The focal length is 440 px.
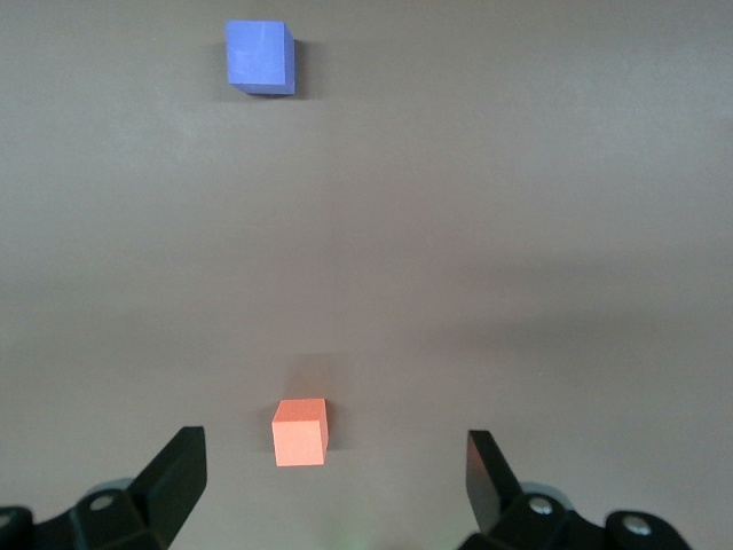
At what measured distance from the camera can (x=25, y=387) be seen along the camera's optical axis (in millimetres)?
603

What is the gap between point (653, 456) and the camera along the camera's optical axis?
621 millimetres

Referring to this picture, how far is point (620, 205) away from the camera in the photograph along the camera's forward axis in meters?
0.543

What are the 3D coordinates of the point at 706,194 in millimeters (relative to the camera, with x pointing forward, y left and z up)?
(539, -414, 101)

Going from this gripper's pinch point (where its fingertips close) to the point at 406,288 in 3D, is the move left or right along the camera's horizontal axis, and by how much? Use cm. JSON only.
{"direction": "right", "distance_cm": 5.8}

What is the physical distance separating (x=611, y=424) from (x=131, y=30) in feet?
2.580

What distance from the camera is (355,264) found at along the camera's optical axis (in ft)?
1.843

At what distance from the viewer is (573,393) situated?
1.967 feet

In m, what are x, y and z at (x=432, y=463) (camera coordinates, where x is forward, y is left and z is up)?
(0.625, -0.089, -0.264)

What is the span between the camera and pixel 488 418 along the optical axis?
23.98 inches

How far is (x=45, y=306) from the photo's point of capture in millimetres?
576

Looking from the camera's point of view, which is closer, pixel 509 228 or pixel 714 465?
pixel 509 228

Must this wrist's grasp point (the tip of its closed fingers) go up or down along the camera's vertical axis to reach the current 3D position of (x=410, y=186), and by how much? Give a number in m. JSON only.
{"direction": "up", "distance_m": 0.170}

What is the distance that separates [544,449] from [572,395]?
3.47 inches

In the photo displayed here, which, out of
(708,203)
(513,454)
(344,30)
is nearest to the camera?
(344,30)

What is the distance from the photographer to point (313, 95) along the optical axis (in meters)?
0.517

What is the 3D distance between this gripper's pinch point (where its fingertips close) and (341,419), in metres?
0.469

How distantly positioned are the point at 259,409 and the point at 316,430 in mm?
103

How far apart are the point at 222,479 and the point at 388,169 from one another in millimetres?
493

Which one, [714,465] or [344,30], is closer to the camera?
[344,30]

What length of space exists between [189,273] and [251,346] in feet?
0.406

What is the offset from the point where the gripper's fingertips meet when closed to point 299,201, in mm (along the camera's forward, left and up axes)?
(381, 75, 153)

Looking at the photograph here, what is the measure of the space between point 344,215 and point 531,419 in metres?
0.379

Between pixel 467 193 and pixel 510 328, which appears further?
pixel 510 328

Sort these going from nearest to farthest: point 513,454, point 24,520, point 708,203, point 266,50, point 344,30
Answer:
point 24,520, point 266,50, point 344,30, point 708,203, point 513,454

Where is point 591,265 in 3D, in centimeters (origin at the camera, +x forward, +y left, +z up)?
(56.0, -28.2, 1.5)

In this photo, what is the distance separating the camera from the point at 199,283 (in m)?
0.569
